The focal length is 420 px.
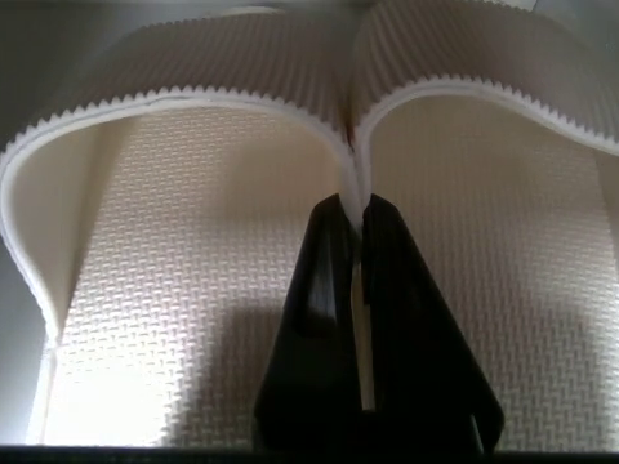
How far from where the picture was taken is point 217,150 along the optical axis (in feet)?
0.67

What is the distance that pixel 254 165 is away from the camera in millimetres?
205

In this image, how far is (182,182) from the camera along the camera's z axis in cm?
20.5

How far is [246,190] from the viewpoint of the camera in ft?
0.67

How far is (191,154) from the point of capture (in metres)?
0.20

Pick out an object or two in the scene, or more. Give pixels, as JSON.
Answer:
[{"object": "white slippers", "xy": [210, 258]}]

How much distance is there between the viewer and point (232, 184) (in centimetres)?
20.5

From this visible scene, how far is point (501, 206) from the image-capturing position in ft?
0.61
